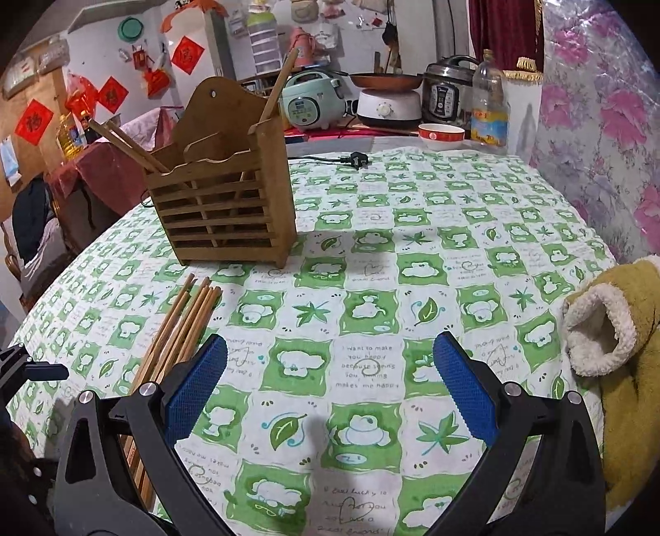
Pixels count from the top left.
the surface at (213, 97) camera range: 201 millimeters
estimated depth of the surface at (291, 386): 151 millimeters
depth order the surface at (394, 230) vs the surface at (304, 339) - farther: the surface at (394, 230)
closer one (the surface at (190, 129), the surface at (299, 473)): the surface at (299, 473)
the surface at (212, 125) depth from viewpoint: 221 millimeters
